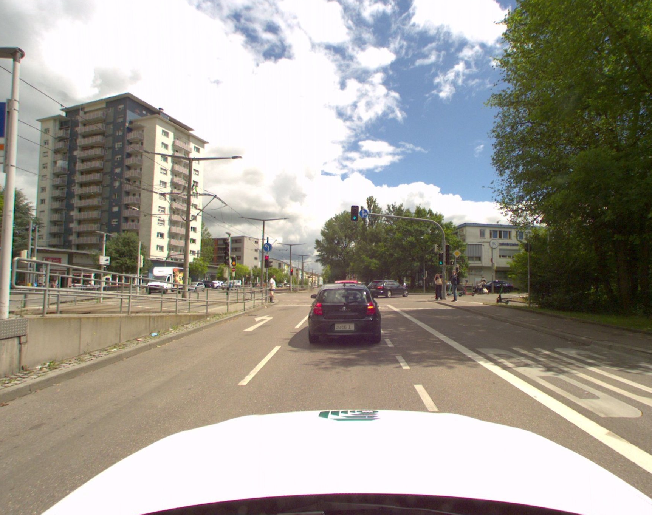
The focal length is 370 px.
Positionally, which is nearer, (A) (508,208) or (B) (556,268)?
(B) (556,268)

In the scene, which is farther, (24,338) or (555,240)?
(555,240)

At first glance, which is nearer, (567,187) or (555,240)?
(567,187)

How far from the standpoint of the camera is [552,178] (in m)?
9.54

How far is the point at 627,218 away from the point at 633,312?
3.49 m

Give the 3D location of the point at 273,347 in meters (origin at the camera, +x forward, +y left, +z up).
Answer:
(8.11, 1.13, -1.97)

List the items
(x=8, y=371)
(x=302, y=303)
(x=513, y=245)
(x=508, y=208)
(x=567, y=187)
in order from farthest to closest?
1. (x=513, y=245)
2. (x=302, y=303)
3. (x=508, y=208)
4. (x=567, y=187)
5. (x=8, y=371)

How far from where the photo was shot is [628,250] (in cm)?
1524

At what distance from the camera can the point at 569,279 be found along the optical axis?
1487cm

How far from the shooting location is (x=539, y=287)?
54.0 ft

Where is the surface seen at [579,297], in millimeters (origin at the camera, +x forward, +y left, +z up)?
(14257, -10294, -1624)

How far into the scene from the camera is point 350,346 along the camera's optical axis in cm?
806

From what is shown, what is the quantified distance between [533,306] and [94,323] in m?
15.1

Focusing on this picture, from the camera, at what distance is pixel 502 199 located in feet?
57.9

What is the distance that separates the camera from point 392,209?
219 feet

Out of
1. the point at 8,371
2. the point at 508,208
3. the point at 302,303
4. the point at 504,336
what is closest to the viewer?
the point at 8,371

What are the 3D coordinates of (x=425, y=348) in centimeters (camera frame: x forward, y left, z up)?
(765, -214, -192)

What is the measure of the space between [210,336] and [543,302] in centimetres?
1462

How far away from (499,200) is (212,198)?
1766 centimetres

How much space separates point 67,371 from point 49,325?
93 centimetres

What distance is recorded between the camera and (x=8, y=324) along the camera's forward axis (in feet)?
17.9

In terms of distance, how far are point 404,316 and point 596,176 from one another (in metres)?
7.81

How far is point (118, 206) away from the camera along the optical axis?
80.2m
